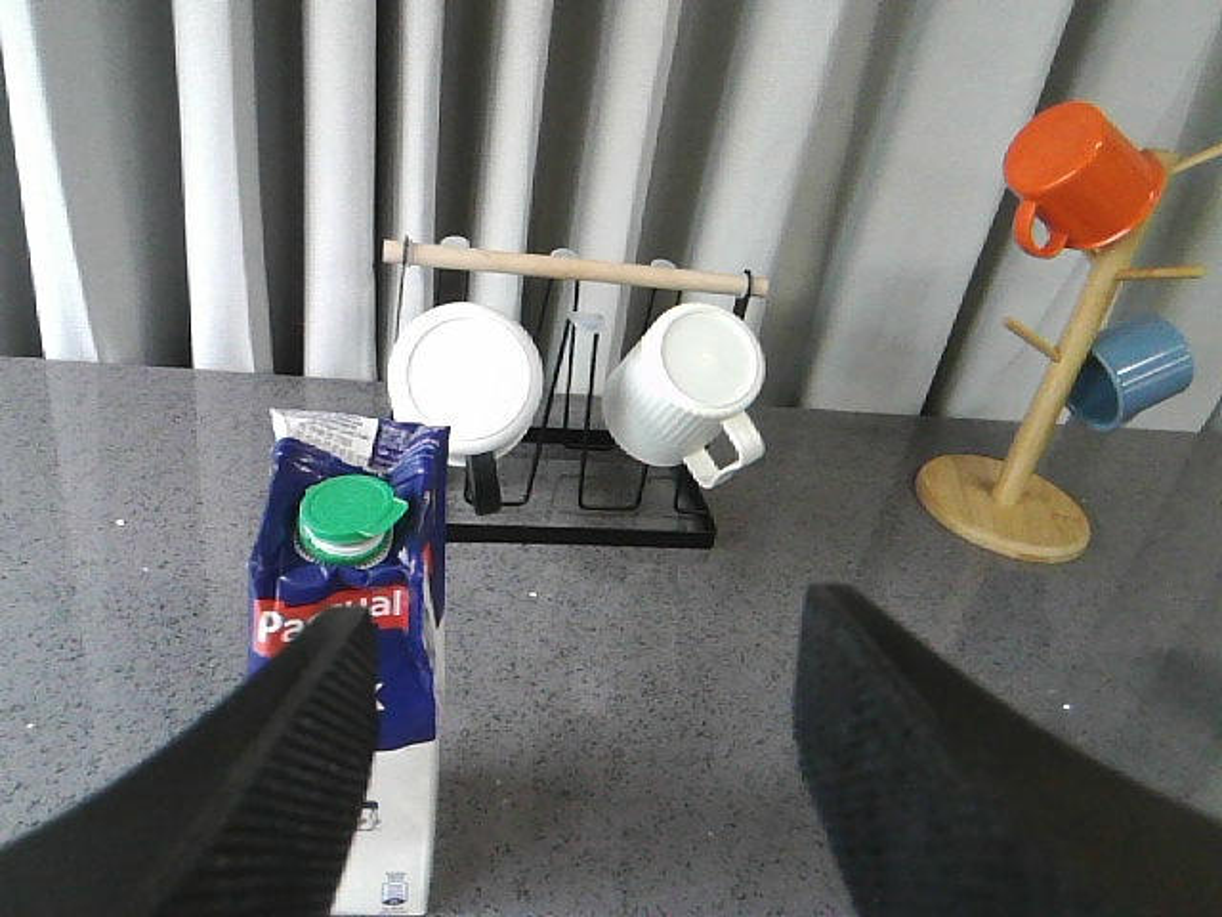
Considering only the cup and the green cap at 350,514, is the cup in the foreground or the background? Answer in JSON.
Answer: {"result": "the background"}
Which direction should the cup be pushed, toward the camera or away from the camera, so it ends up the same distance from the lens as the green cap at 350,514? Answer in JSON.
Answer: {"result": "toward the camera"}
Which should you avoid if you want the smaller object, the green cap at 350,514 or the cup? Answer in JSON.
Answer: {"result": "the cup"}
Suppose the right arm holds the green cap at 350,514 and the left arm holds the cup, each across its width. Which arm has its fingers farther apart, left arm or right arm? Answer in JSON.
Answer: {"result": "left arm"}
Turned a quarter turn clockwise, would the cup sit above the green cap at 350,514 in the picture? Answer in JSON.
Answer: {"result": "no"}
In image pixels, stepping by dx = x of the green cap at 350,514 minus x of the cup moves you which way, right or left? Answer in JSON.
Answer: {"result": "left"}
